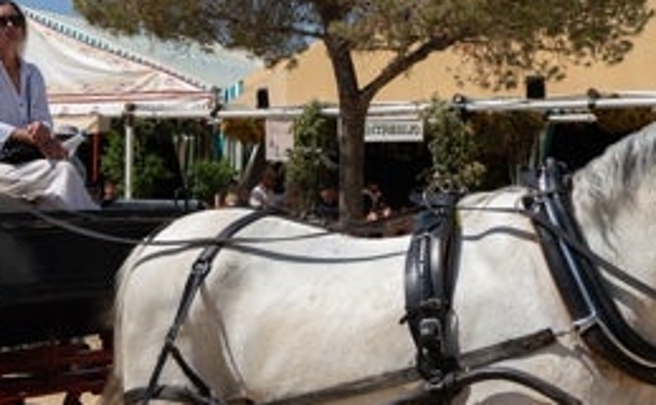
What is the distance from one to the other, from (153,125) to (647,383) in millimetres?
16861

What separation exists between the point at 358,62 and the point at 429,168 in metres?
2.73

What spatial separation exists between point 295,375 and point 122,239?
1129 mm

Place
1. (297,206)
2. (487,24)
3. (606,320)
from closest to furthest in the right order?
(606,320), (487,24), (297,206)

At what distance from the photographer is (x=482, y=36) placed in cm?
1600

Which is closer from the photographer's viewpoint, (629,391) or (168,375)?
(629,391)

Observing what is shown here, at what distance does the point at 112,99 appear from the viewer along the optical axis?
20.5 m

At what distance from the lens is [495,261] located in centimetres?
427

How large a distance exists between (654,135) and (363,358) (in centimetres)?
108

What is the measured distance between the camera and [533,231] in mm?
4282

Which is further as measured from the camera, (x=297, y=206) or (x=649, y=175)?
(x=297, y=206)

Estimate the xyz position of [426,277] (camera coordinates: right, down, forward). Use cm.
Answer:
(29, 22, 422)

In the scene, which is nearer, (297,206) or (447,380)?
(447,380)

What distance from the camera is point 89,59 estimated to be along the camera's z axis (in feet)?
74.8

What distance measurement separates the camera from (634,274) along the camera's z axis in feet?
13.7

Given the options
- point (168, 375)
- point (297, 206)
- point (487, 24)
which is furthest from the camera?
point (297, 206)

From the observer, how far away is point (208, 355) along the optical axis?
487 cm

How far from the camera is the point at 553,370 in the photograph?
13.3 ft

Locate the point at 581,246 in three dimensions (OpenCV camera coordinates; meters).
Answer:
(0.72, 0.13, 4.13)

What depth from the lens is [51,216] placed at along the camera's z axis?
5.44 m

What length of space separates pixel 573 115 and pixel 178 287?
485 inches

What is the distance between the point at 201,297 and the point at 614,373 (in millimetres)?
1448

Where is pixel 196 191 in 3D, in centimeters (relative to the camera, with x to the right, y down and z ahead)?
(-182, -16, 1945)
